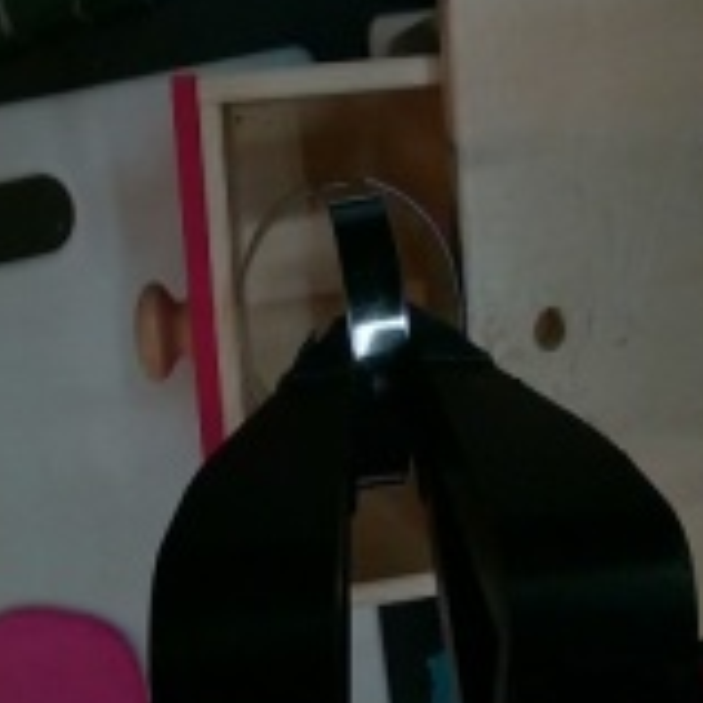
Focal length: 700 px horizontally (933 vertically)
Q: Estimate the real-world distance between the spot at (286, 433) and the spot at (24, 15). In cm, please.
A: Looks like 21.4 cm.
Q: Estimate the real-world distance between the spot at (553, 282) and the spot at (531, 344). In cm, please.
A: Looks like 1.5 cm.
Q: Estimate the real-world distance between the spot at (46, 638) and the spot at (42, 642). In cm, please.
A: Looks like 0.2 cm.
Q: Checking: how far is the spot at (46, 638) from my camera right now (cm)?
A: Around 29.9 cm.
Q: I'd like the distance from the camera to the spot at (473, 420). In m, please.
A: The spot at (473, 420) sits about 0.096 m away.
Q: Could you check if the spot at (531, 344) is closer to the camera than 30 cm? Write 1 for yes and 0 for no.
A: 1
